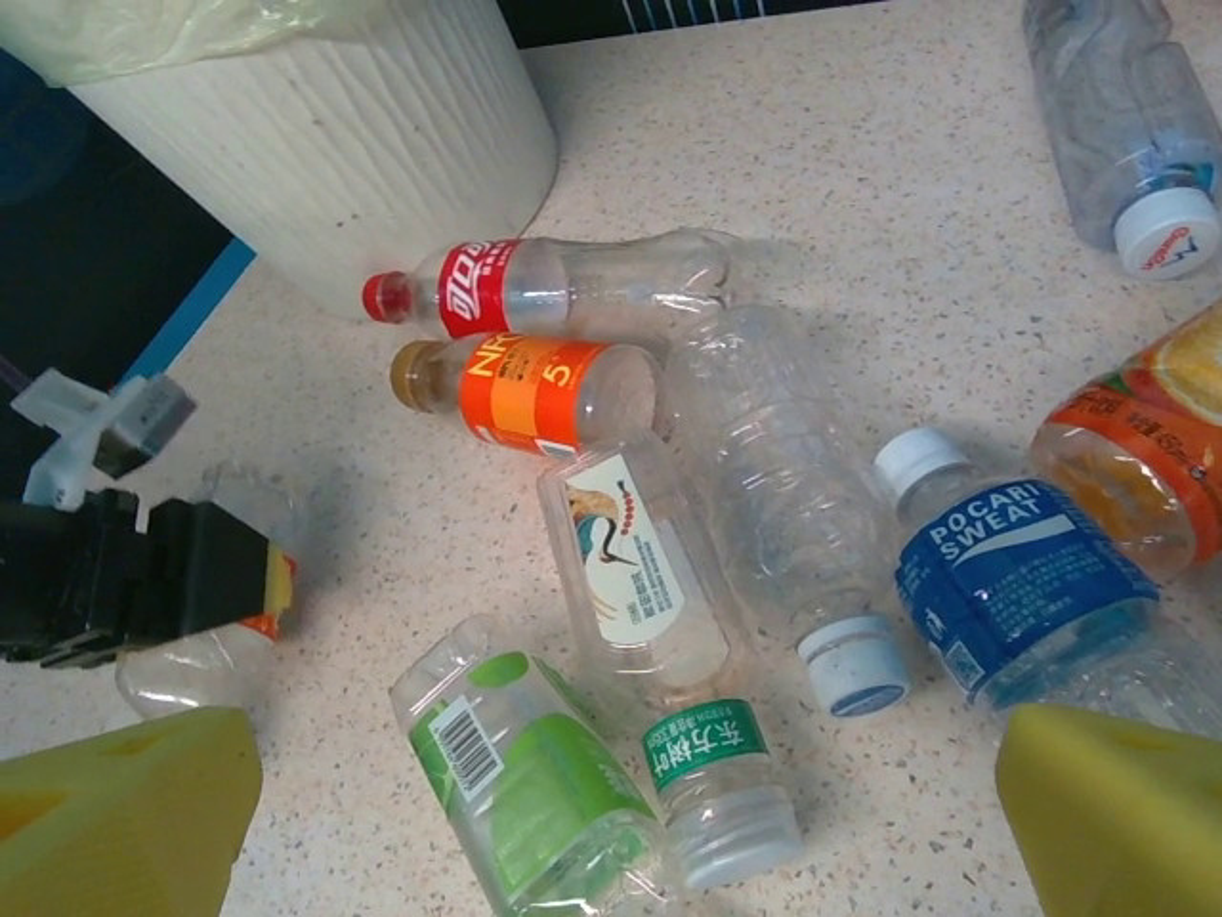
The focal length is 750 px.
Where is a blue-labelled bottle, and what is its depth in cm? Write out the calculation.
Position in the image: (1020, 593)
Edge pixels: (959, 685), (1106, 538)
Size in the image = √((1106 − 959)² + (685 − 538)²) = 208 px
Actual size ≈ 6.0 cm
Distance from the camera = focal length × actual size ÷ size in the image = 750 × 6.0 ÷ 208 = 21.6 cm
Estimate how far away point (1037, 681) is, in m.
0.210
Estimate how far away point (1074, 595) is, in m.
0.203
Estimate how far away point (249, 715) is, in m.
0.376
